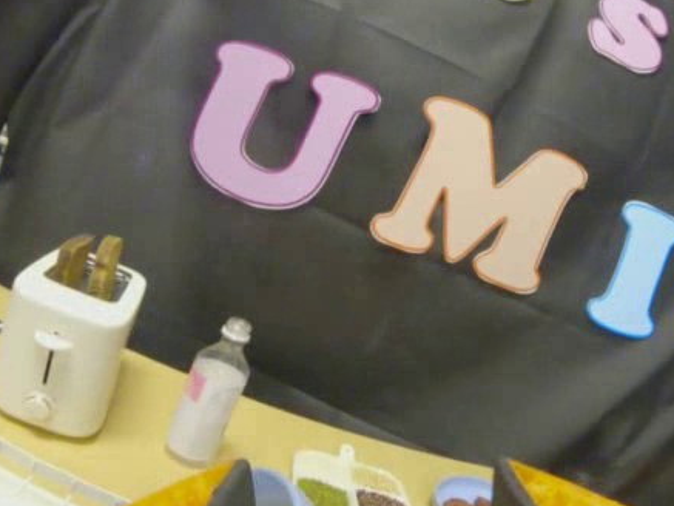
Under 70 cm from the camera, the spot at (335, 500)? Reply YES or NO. YES
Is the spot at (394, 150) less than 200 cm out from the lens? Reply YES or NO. YES
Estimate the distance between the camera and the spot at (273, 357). It's about 86.0 cm away.
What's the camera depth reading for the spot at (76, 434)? Approximately 43.4 cm.
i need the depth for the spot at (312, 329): The depth is 85.0 cm.
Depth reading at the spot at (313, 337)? 85.1 cm from the camera.
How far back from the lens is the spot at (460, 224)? Its depth is about 84.4 cm.
